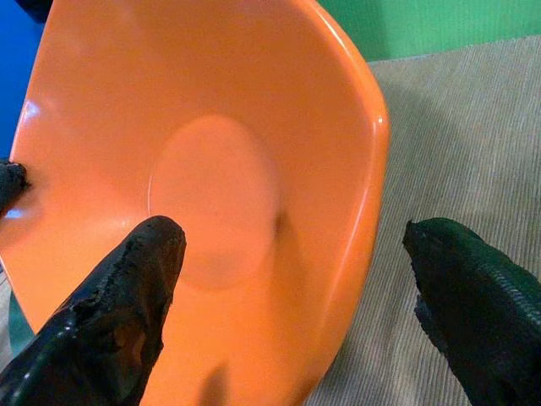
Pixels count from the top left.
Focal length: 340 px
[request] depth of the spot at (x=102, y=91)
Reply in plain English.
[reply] That's 19.6 cm.
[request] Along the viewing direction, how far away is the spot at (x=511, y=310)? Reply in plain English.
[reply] Its depth is about 6.1 cm.
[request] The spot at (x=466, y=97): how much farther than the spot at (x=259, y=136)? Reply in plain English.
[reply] It's 7.8 cm farther away.
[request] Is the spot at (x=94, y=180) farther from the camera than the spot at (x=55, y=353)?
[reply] Yes.
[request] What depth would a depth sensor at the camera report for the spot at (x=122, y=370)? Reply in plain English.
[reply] It's 6.2 cm away.
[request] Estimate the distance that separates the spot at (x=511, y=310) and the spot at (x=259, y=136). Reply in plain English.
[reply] Around 10.4 cm.
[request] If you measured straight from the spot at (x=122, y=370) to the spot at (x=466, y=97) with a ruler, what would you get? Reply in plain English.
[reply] I get 24.0 cm.
